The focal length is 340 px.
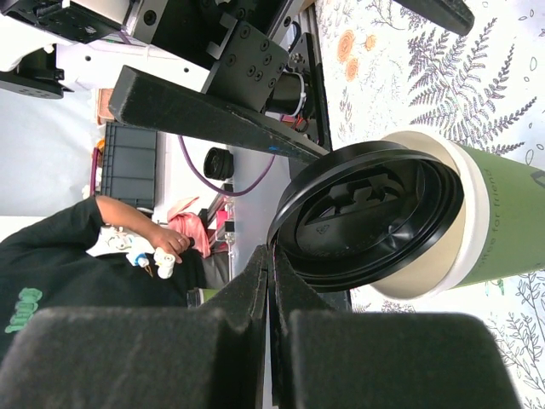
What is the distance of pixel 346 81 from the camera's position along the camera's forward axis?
41.6cm

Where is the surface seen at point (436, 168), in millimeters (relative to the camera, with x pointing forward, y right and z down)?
(140, 69, -17)

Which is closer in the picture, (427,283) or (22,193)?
(427,283)

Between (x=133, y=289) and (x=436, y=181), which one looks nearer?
(x=436, y=181)

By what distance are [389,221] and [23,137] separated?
9.457 feet

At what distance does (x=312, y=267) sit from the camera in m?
0.175

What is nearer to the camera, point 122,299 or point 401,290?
point 401,290

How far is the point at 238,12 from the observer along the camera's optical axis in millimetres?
171

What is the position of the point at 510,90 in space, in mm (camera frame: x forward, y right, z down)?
(225, 161, -80)

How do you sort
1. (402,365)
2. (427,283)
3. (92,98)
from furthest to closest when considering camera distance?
1. (92,98)
2. (427,283)
3. (402,365)

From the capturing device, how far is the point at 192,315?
0.034 metres

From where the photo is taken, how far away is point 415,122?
0.305 meters

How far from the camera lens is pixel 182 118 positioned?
0.145 meters

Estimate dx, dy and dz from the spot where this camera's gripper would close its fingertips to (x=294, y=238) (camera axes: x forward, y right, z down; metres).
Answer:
(0.014, 0.012, -0.005)

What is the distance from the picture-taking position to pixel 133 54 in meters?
0.419

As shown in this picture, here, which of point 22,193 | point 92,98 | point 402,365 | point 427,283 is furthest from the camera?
point 92,98

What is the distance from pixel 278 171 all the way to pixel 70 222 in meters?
0.782

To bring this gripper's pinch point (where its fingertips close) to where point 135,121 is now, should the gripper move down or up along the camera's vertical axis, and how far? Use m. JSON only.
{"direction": "up", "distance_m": 0.054}

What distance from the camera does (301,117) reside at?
51.3 centimetres

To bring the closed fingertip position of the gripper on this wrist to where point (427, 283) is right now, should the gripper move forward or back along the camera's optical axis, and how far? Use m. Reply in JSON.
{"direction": "forward", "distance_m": 0.027}

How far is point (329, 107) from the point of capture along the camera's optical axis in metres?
0.449

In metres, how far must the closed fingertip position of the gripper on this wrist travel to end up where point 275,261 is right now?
0.029

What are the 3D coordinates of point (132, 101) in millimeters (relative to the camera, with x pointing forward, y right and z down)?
(129, -55, -41)

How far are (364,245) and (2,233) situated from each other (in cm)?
261.0

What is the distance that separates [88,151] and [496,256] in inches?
110.11

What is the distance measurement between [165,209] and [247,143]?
7.526ft

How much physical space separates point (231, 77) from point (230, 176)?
77.0 cm
